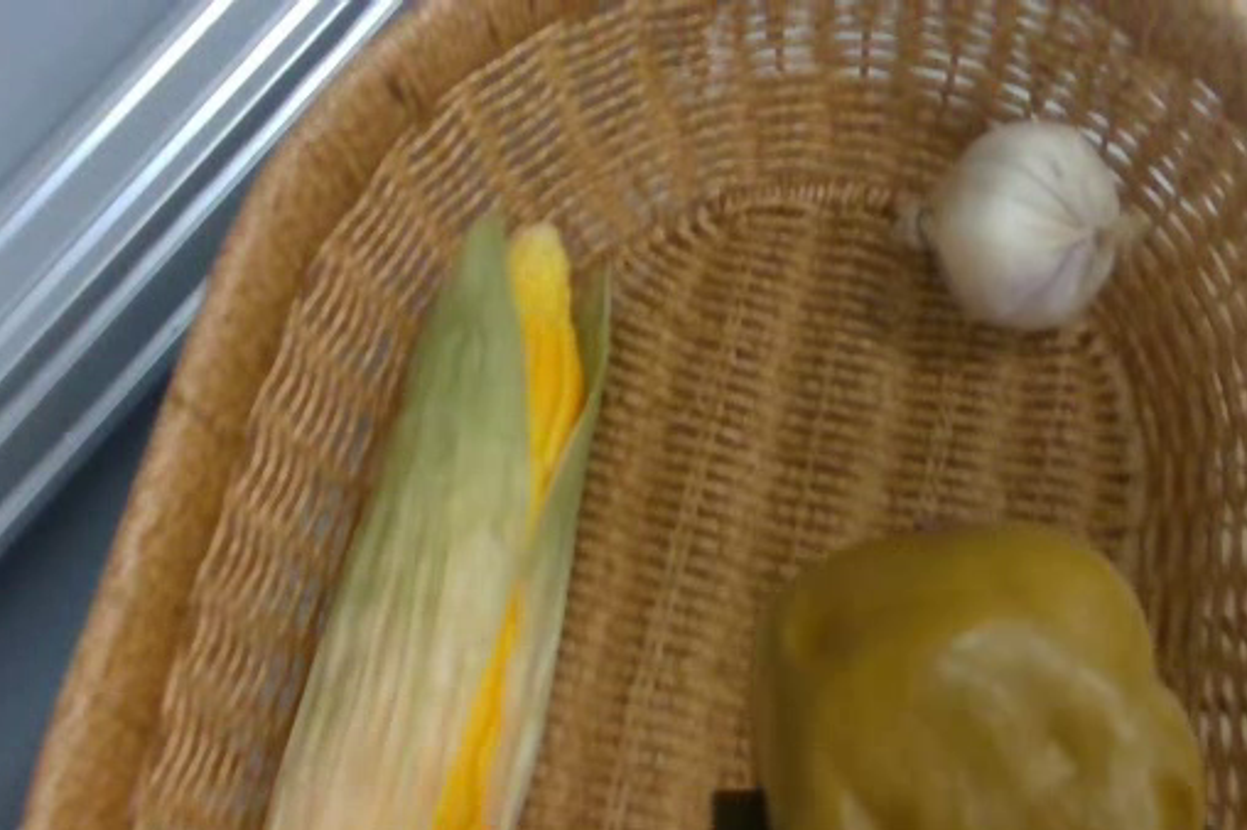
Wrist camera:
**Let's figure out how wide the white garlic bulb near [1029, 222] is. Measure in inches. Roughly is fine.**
2

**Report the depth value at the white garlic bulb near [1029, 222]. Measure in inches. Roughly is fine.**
13

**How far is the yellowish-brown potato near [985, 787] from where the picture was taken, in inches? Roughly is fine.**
6

